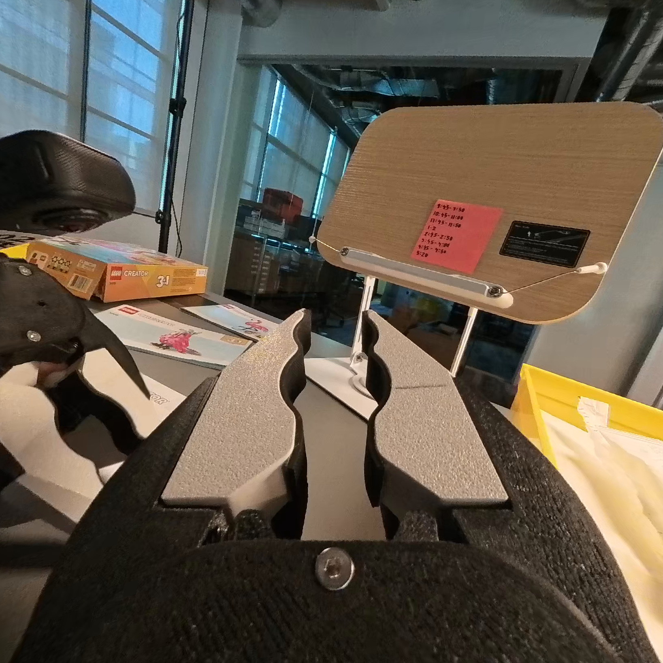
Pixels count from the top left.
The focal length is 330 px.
| distance camera to the wooden book stand near <495, 190> | 14 inches |
| the orange toy box near <125, 276> distance from the pink sticky note near <455, 234> | 19 inches |
| farther from lens, the orange toy box near <125, 276> or the point at <25, 188> | The orange toy box near <125, 276> |
| the pink sticky note near <455, 234> depth | 15 inches |
| the point at <632, 405> or the point at <160, 456> farther away | The point at <632, 405> |
| distance from camera to the point at <62, 93> | 99 inches |
| depth at the point at <348, 265> | 17 inches |
